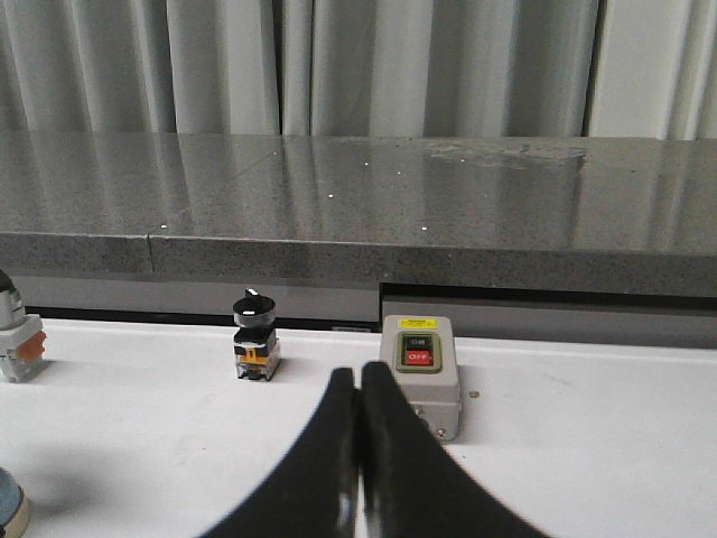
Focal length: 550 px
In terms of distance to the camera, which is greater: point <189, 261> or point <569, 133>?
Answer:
point <569, 133>
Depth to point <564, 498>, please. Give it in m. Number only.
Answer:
0.350
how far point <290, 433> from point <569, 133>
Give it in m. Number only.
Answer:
0.892
